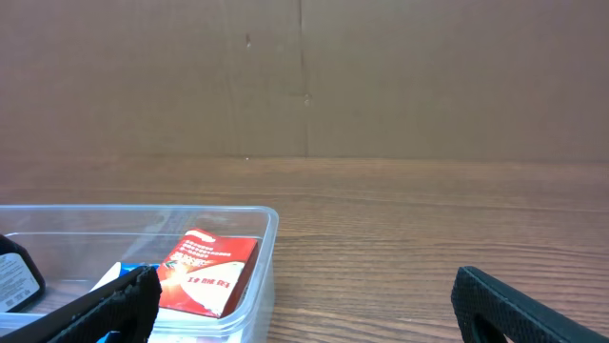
Question: How far does the black bottle @ (22, 281) sit to either side of the jaws? In cm, please.
Answer: Probably 28.5 centimetres left.

Question: How far does the red box @ (206, 268) sit to either side of the jaws? In cm, please.
Answer: Probably 8.2 centimetres left.

Question: how far do I still have to push forward to be even with the red box @ (206, 268)
In cm, please.
Answer: Approximately 13.0 centimetres.

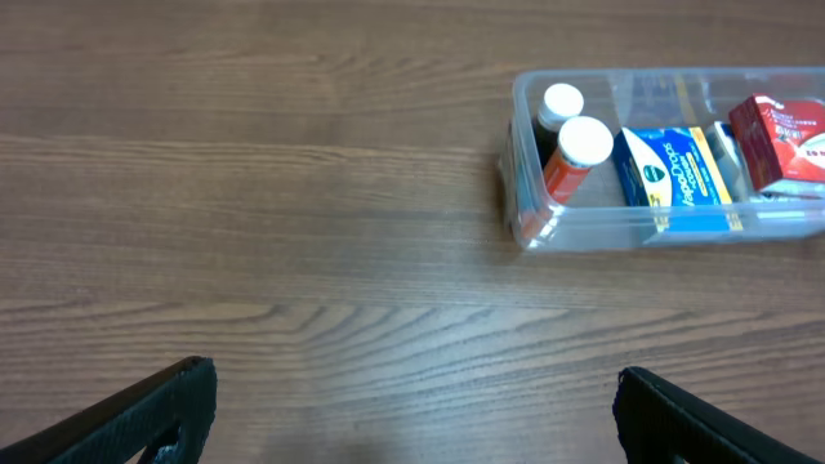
Question: How far does the red box @ (777, 126) sit to either side of the jaws? In cm, please.
Answer: Probably 31.1 centimetres right.

Question: how far do I still have to push forward to be even with the red box @ (777, 126)
In cm, please.
Answer: Approximately 28.8 centimetres.

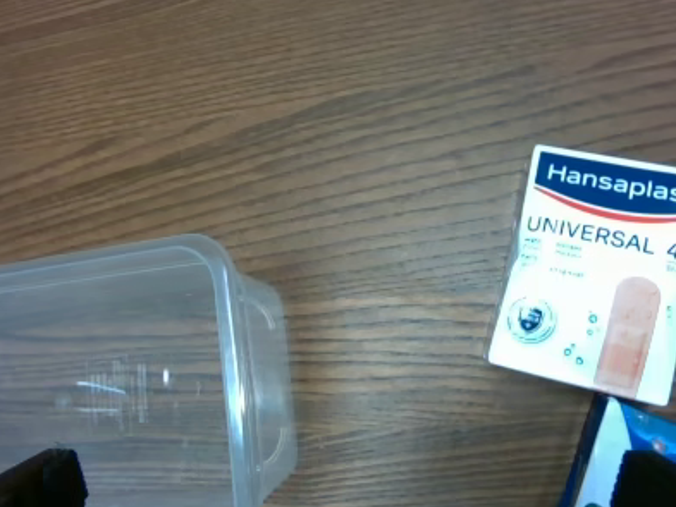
Question: How far does the white box @ (599, 270) sit to either side of the jaws? In cm, please.
Answer: Probably 11.5 centimetres right.

Question: how far do I still have to push forward to be even with the white box @ (599, 270)
In cm, please.
Answer: Approximately 15.7 centimetres.

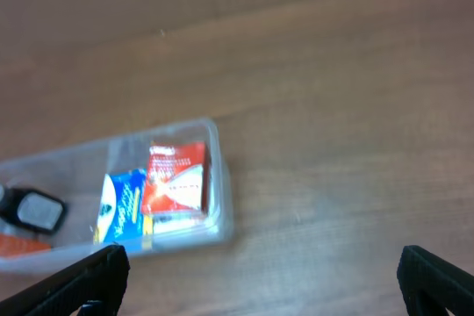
Question: How far does the red box @ (175, 194) sit to either side of the jaws? In cm, please.
Answer: Probably 9.7 centimetres left.

Question: how far do I still have to push forward to be even with the red box @ (175, 194)
In cm, please.
Answer: Approximately 20.4 centimetres.

